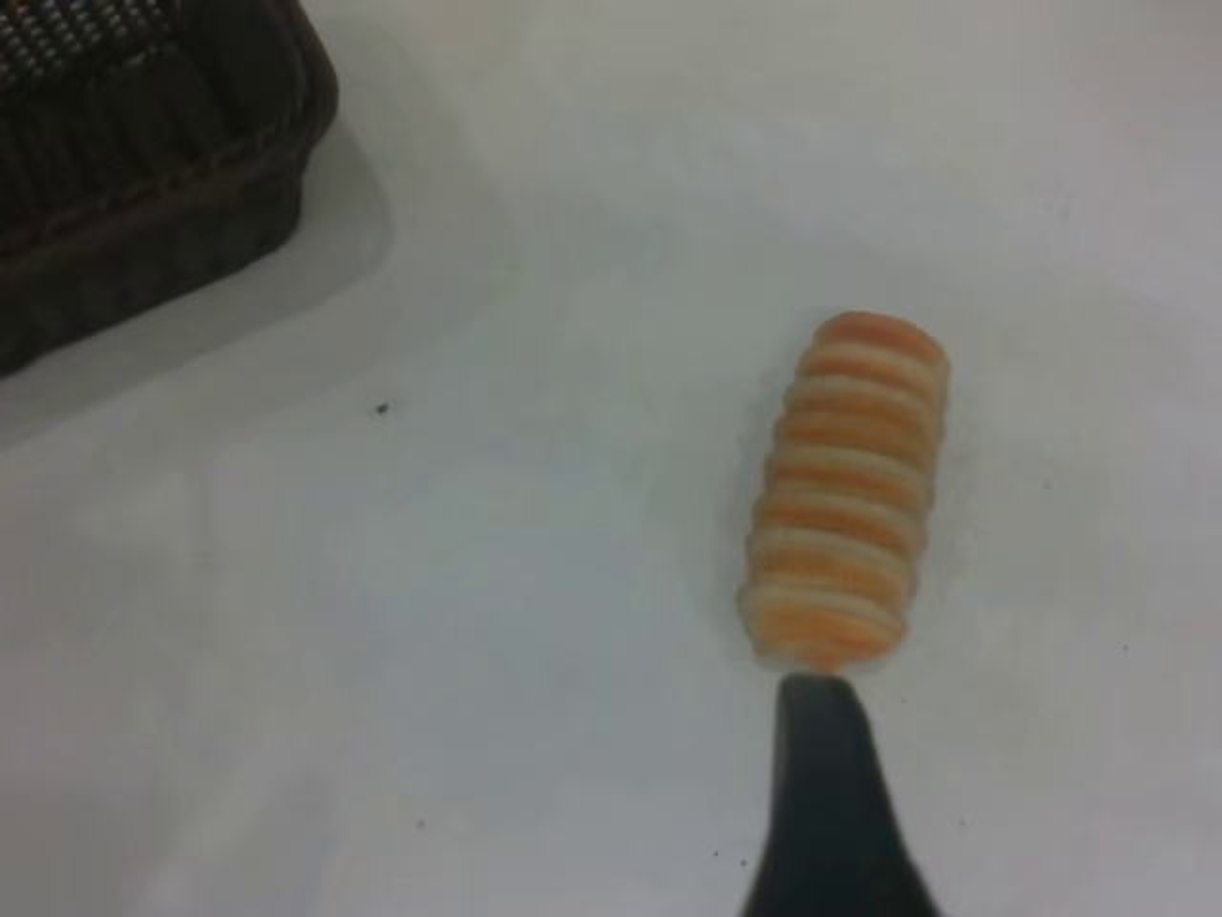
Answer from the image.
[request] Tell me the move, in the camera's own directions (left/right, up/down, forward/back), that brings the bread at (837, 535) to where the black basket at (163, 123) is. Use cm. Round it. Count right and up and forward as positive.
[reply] (-29, 19, 13)
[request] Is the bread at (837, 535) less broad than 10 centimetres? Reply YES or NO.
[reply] YES
